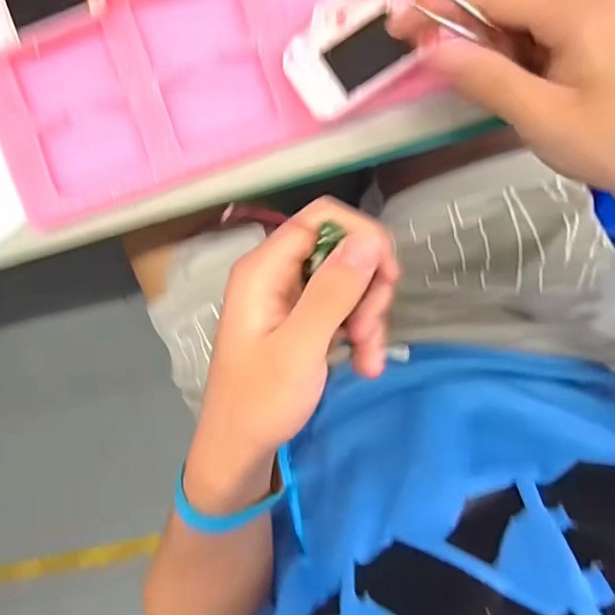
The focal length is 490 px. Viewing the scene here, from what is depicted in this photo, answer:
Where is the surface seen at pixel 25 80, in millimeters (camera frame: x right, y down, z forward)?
(-178, -143, 286)

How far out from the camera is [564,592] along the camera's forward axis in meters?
0.224

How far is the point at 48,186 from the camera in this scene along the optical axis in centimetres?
30.2

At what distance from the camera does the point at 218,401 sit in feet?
0.776

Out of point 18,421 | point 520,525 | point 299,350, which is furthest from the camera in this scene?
point 18,421

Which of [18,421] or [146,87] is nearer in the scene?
[146,87]

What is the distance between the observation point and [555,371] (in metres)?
0.435

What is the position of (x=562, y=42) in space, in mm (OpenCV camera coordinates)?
(113, -120, 228)

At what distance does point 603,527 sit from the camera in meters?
0.247

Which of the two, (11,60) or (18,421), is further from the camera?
(18,421)

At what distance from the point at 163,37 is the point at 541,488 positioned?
340mm

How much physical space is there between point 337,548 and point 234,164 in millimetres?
252

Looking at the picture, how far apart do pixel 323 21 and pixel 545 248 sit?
0.272 m

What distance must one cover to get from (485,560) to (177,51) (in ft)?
1.074

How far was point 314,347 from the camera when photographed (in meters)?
0.211

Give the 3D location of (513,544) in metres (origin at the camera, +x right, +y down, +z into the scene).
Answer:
(0.098, 0.113, 0.255)

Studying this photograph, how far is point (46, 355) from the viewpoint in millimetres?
1370

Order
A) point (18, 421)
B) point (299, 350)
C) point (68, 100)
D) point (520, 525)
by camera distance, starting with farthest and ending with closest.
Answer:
point (18, 421), point (68, 100), point (520, 525), point (299, 350)

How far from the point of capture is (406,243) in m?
0.503

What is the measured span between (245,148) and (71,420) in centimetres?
141.1

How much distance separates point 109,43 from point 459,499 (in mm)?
343

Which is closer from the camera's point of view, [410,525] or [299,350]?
[299,350]

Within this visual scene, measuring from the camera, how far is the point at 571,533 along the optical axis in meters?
0.251
